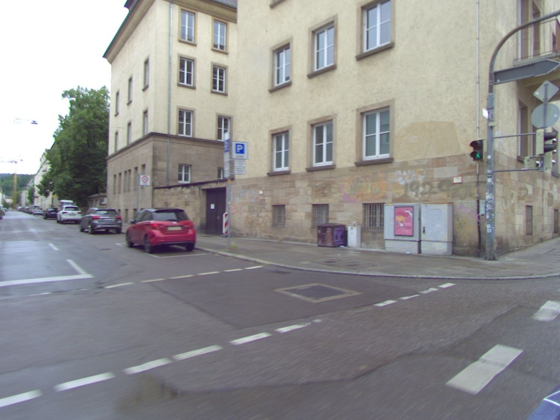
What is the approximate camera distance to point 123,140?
34.4 metres

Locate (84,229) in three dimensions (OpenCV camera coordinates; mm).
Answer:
(-12300, 1170, 23481)

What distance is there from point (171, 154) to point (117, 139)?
40.7 feet

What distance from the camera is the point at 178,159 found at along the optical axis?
28.4 meters

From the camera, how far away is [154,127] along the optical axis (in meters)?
27.4

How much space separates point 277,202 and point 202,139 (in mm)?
14146

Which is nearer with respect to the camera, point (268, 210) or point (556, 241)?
point (556, 241)

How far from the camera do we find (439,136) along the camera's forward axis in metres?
12.3

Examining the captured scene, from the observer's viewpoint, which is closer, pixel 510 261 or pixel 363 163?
pixel 510 261

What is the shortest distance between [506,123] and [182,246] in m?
11.1

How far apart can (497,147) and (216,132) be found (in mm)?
22505

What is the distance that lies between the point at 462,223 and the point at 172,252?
8815mm

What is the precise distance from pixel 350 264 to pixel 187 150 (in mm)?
21831

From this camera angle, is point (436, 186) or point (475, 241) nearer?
point (475, 241)

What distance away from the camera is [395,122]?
13.4 m

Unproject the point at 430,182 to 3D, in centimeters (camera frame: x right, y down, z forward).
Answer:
(458, -82, 1249)

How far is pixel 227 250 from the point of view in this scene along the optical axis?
40.8ft

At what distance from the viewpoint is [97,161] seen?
46911 millimetres

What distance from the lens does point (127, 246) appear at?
48.2ft

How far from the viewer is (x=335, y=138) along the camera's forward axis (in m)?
15.2

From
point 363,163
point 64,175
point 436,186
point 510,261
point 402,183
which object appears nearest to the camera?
point 510,261

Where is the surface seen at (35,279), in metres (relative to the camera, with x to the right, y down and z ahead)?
(-5.07, 1.40, 7.67)

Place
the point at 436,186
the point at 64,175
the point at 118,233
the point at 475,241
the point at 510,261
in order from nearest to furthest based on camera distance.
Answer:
the point at 510,261, the point at 475,241, the point at 436,186, the point at 118,233, the point at 64,175
